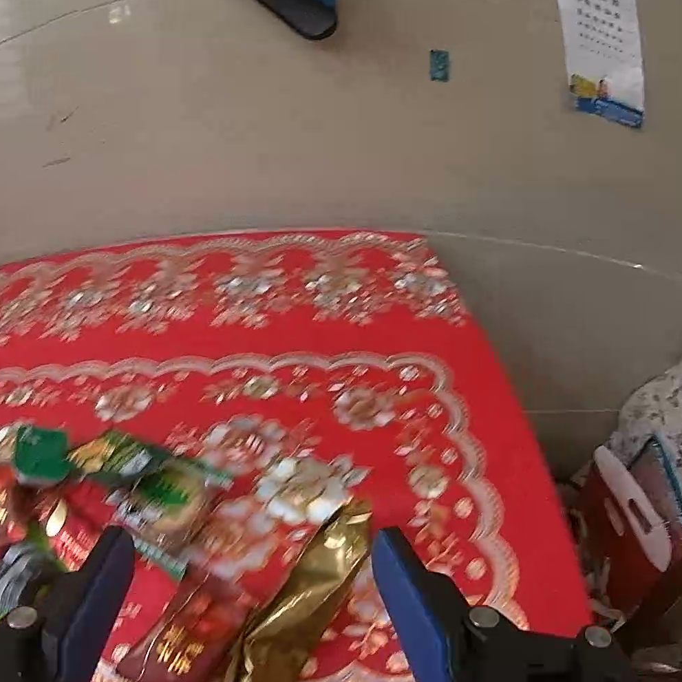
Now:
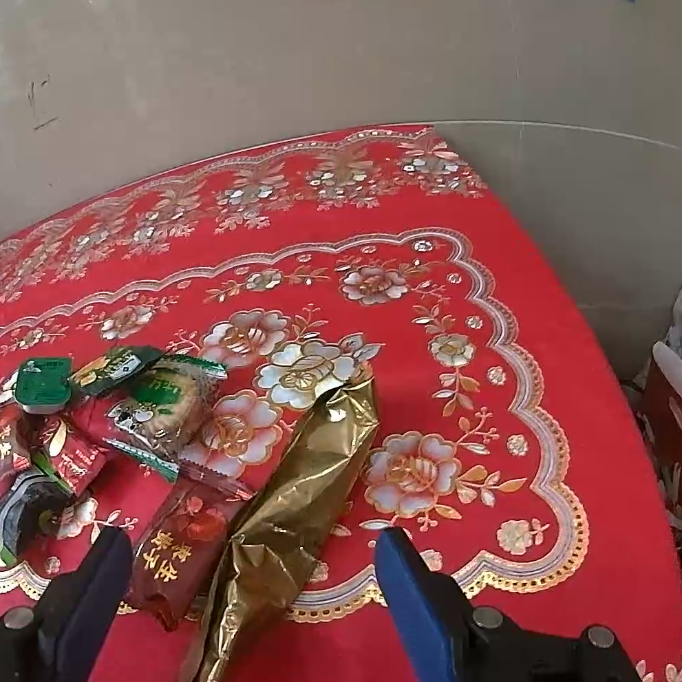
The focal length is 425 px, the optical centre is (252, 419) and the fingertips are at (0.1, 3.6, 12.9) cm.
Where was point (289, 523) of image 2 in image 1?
[292, 631]
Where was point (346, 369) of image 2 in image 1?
[336, 491]
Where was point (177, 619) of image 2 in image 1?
out of view
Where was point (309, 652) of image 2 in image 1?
out of view
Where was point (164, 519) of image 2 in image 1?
[174, 616]
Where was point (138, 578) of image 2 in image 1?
[152, 667]
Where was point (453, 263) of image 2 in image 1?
[434, 394]
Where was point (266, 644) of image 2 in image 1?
out of view
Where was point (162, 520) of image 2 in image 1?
[172, 617]
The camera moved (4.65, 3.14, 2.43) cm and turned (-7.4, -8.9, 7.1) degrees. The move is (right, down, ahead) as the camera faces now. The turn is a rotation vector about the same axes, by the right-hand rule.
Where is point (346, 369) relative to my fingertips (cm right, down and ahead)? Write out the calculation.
Match in image 1: (336, 491)
Lens distortion: small
Without the rotation = (336, 491) rotated by (7.4, 8.9, -7.1) degrees = (411, 422)
Disparity in x = 411 - 346 = 65 px
Pixels from centre = 411 - 252 = 159 px
Depth = (focal length × move right - pixels from centre × move ahead) / disparity = (425 × 4.65 - 159 × 2.43) / 65 = (1976.25 - 386.37) / 65 = 1589.88 / 65 = 24.5 cm
Right of the camera = (x - centre x) × depth / focal length = (346 - 252) × 24.5 / 425 = 5.4 cm
Down from the camera = (y - centre y) × depth / focal length = (369 - 419) × 24.5 / 425 = -2.9 cm
From the fingertips = (right, down, depth) - fingertips = (5.4, -2.9, 24.5) - (0.1, 3.6, 12.9) = (5.3, -6.5, 11.6) cm
If I closed now, would that point be between the fingertips? no
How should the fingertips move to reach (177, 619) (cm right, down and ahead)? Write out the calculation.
Match in image 1: out of view, so can't triangulate
Depth by eye ≈ 16.9 cm
Right of the camera ≈ -3.3 cm
Down from the camera ≈ 8.7 cm
From the fingertips = (right, down, depth) - fingertips = (-3.3, 8.7, 16.9) - (0.1, 3.6, 12.9) = (-3.4, 5.1, 4.0) cm
If I closed now, would that point be between the fingertips? no
